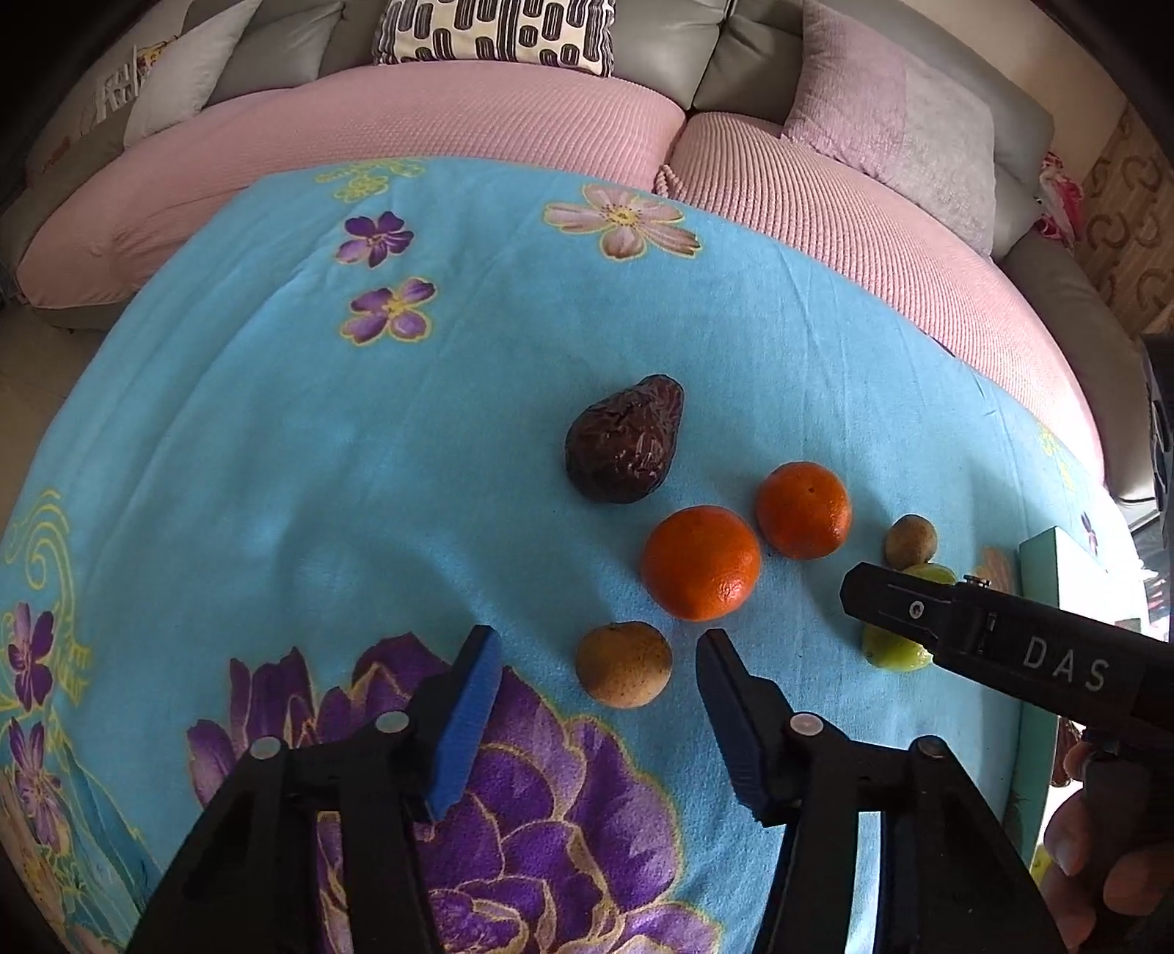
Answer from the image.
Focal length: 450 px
(1) Within the frame, could more equal-width items be lined up side by side to the left of the blue floral cloth seen at (299, 472) than to its right?
Solution: no
(2) If the image were displayed upside down on a monitor, which of the small tan round fruit seen at (621, 660) or the dark wrinkled fruit seen at (621, 445) would a viewer see further down the screen?
Solution: the dark wrinkled fruit
(3) Would the dark wrinkled fruit seen at (621, 445) have a smaller row number than the small tan round fruit seen at (621, 660) in an image array where row 0 is the top?
Solution: yes
